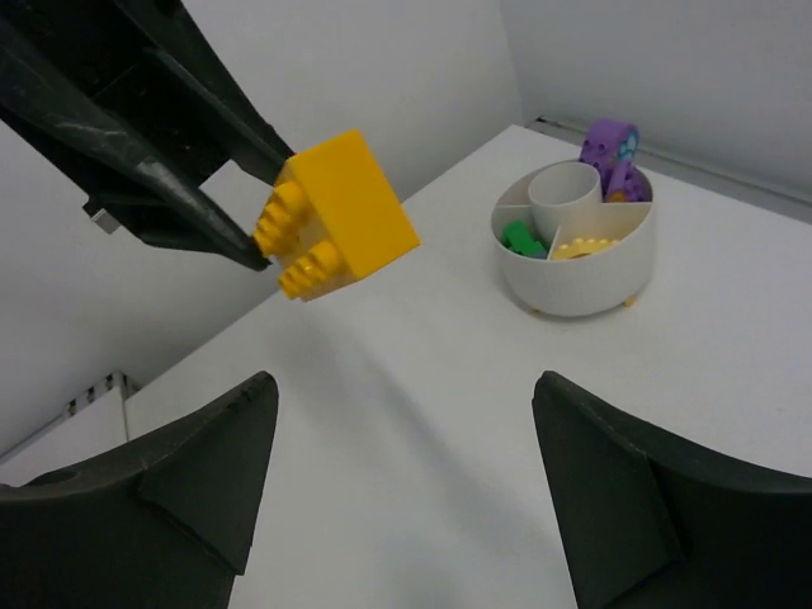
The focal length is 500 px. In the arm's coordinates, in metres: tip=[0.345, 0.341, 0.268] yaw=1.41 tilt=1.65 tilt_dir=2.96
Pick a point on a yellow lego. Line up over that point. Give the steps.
Yellow lego: pixel (334, 225)
Going straight down, the gripper lands at: (405, 386)
Offset right in the image: about 0.006 m (measured parallel to the ground, though from here the point appears left of the landing spot)
Offset up in the image: about 0.001 m
Image right, in the arm's axes = (cos(yaw), sin(yaw)) = (cos(1.41), sin(1.41)) = (0.160, 0.987)
Image up, in the arm's axes = (-sin(yaw), cos(yaw)) = (-0.987, 0.160)
Move = offset right * image right + offset up * image up = 0.006 * (0.160, 0.987) + 0.001 * (-0.987, 0.160) = (0.000, 0.006) m
Target = tip + move = (0.345, 0.341) + (0.000, 0.006) = (0.345, 0.347) m
Length of the move = sqrt(0.000^2 + 0.006^2) = 0.006 m
Lined up before moving (within 0.02 m)? 0.006 < 0.02, so yes
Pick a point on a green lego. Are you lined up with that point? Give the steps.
Green lego: pixel (517, 237)
Going straight down, the gripper lands at: (405, 386)
Offset right in the image: about 0.041 m
Offset up in the image: about 0.291 m
Image right, in the arm's axes = (cos(yaw), sin(yaw)) = (cos(1.41), sin(1.41)) = (0.160, 0.987)
Image up, in the arm's axes = (-sin(yaw), cos(yaw)) = (-0.987, 0.160)
Move = offset right * image right + offset up * image up = 0.041 * (0.160, 0.987) + 0.291 * (-0.987, 0.160) = (-0.281, 0.087) m
Target = tip + move = (0.345, 0.341) + (-0.281, 0.087) = (0.064, 0.428) m
Length of the move = sqrt((-0.281)^2 + 0.087^2) = 0.294 m
Lined up (within 0.02 m)? 0.294 >= 0.02, so no
